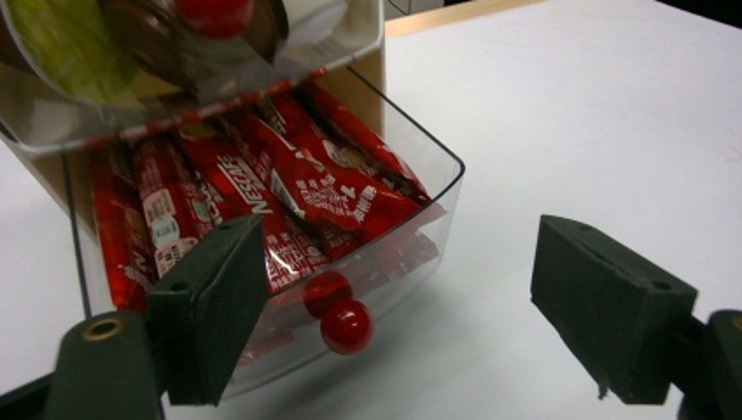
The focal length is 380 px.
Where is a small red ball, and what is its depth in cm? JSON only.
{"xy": [347, 326], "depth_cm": 11.9}
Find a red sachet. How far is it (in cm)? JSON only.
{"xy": [116, 205], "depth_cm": 13.4}
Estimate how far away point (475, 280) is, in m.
0.19
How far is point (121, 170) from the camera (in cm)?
15.1
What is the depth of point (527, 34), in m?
0.39
